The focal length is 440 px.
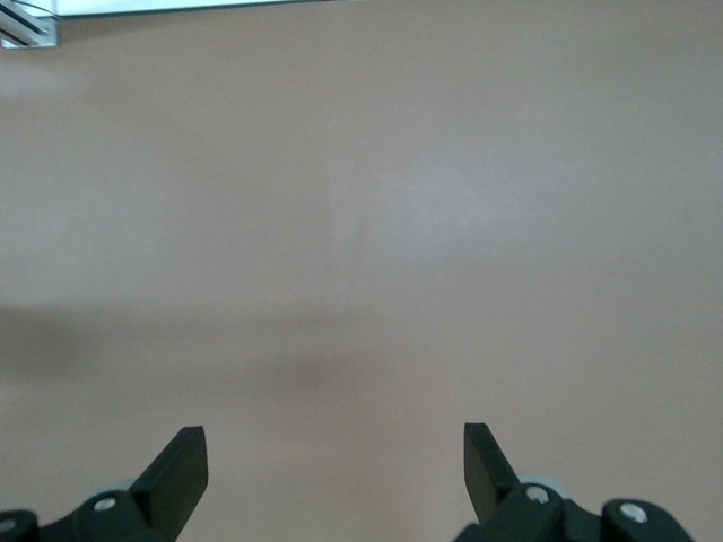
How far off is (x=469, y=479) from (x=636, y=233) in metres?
0.643

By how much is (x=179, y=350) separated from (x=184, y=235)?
7.17 inches

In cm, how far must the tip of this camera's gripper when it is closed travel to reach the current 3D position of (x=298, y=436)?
57.1

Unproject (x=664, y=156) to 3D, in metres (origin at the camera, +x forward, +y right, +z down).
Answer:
(0.640, 0.444, -0.172)

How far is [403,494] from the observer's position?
0.690 meters

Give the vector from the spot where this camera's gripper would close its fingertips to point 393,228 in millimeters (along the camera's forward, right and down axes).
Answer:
(501, 55, -127)

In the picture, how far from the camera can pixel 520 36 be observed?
638mm

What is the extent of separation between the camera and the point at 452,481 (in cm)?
68.5

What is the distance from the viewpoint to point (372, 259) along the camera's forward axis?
0.669 m

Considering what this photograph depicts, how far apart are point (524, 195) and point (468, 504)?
0.488m

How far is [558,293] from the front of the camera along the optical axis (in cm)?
66.0

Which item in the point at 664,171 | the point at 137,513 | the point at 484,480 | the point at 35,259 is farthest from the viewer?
the point at 35,259

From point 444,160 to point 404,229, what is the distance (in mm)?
118

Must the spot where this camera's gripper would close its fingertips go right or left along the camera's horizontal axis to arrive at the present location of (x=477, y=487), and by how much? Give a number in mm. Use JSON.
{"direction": "right", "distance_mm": 45}

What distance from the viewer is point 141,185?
0.676 metres

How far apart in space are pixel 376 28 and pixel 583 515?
2.257ft

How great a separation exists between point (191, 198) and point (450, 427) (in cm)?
53.7

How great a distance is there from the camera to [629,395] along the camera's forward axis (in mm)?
665

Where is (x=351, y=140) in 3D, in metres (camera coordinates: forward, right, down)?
(0.658, -0.019, -0.199)

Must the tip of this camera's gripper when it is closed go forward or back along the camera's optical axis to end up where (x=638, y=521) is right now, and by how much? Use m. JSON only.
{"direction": "back", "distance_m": 0.072}

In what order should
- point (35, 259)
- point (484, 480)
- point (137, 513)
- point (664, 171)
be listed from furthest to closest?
point (35, 259) → point (664, 171) → point (484, 480) → point (137, 513)

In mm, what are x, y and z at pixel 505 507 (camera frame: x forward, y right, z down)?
(101, 33, 55)

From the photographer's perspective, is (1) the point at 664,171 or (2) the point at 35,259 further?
(2) the point at 35,259

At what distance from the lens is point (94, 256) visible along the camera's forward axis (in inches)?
27.00

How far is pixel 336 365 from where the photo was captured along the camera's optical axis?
68.1 cm

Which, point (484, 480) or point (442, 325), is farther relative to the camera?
point (442, 325)
